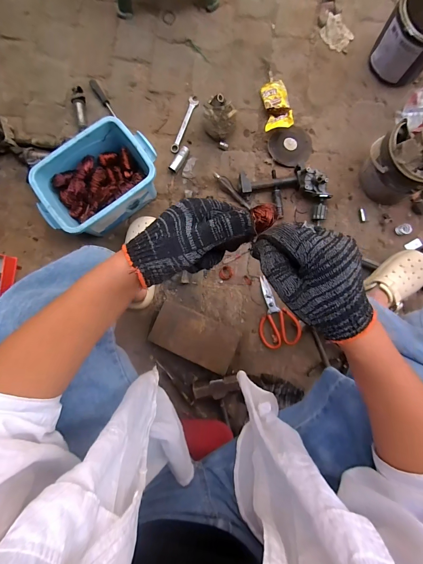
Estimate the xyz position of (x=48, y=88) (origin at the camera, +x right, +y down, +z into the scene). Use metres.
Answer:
(-0.478, -0.566, 0.828)

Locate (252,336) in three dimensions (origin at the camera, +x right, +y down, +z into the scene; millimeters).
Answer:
(115, 154, 795)

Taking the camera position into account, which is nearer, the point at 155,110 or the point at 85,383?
the point at 85,383

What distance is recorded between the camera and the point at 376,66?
764mm

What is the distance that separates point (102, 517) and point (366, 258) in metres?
0.788

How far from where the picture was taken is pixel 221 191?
803 mm

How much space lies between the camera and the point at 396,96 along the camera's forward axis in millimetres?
782

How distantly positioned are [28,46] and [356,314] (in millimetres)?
1126

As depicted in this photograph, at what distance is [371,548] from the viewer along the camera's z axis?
224mm

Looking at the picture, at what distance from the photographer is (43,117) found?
825mm

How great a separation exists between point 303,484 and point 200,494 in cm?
20.7

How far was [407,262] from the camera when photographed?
0.690 meters

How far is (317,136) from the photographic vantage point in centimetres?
80.0

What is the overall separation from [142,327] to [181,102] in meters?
0.653

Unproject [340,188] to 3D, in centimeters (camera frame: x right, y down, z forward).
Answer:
(36.2, -26.2, 79.3)

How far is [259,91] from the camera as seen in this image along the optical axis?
0.802 metres

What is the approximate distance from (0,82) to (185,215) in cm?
96.0

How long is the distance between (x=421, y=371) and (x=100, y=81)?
39.99 inches

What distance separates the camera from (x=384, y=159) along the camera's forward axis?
67.6cm

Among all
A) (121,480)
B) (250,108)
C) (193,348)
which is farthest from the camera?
(250,108)

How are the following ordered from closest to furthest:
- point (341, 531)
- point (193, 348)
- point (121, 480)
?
1. point (341, 531)
2. point (121, 480)
3. point (193, 348)

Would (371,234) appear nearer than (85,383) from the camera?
No

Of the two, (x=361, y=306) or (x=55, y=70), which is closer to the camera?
(x=361, y=306)
